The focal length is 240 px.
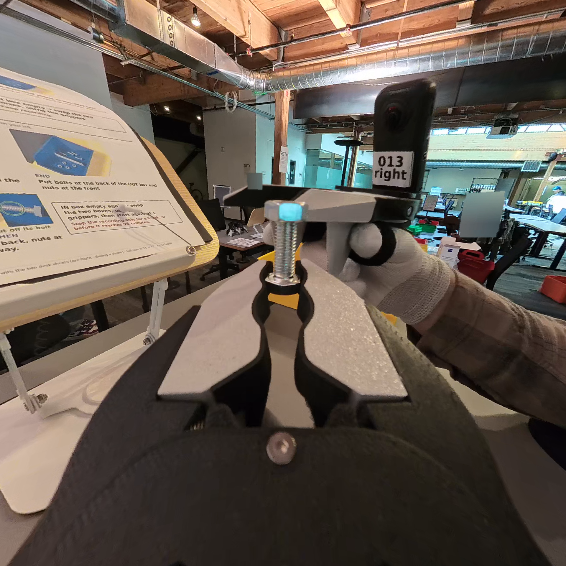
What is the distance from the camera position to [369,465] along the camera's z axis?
46 millimetres

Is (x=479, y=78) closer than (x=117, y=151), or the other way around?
(x=117, y=151)

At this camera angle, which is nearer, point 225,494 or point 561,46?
point 225,494

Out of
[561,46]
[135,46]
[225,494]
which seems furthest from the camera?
[135,46]

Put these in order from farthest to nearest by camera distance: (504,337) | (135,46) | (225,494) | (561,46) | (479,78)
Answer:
(135,46)
(479,78)
(561,46)
(504,337)
(225,494)

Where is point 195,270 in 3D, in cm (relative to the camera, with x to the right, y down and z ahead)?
(-137.3, -19.3, 374.1)

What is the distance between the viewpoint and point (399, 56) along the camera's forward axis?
2848 mm

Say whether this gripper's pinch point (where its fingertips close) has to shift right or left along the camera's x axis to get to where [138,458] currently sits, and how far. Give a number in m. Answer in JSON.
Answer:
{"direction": "left", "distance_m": 0.029}

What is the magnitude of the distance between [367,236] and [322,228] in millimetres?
51

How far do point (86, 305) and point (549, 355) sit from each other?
3.355m

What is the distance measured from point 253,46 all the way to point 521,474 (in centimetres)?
476.0

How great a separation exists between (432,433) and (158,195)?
1.229 ft

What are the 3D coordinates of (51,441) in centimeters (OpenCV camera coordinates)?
(-24.0, 16.4, 24.7)

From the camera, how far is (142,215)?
0.294 metres

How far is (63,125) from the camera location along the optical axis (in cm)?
28.4

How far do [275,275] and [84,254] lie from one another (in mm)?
224

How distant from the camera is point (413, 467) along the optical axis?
46mm

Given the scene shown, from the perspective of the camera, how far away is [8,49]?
8.860 ft

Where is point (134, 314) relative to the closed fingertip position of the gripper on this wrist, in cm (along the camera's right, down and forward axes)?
(-154.6, 34.0, 233.0)

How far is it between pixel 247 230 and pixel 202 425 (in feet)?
10.531

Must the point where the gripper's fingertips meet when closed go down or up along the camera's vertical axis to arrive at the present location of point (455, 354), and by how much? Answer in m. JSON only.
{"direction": "down", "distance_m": 0.086}

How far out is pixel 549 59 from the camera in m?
2.626

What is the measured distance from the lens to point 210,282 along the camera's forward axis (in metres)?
3.293

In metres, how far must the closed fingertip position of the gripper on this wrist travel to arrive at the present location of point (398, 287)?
0.144

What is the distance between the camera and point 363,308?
3.61 inches

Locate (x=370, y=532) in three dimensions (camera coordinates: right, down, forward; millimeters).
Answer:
(14, 41, 39)
